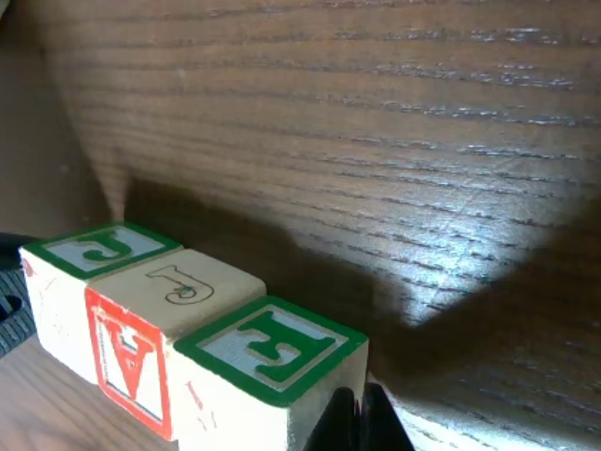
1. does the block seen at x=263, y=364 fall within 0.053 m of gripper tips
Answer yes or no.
Yes
